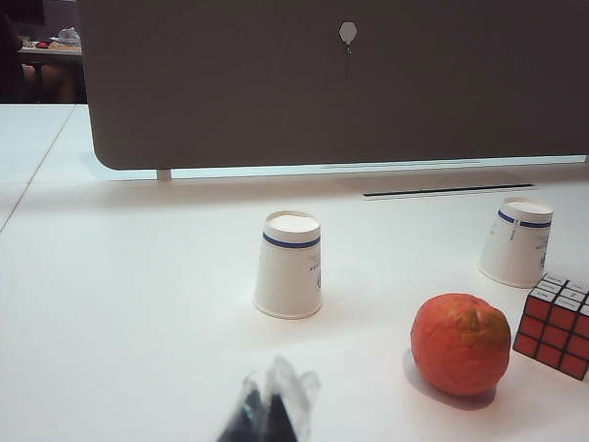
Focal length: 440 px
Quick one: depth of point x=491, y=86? Looks like 87.5 cm.
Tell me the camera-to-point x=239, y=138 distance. Close to 76.2 cm.
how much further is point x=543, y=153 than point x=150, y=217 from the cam Close to 38.0 cm.
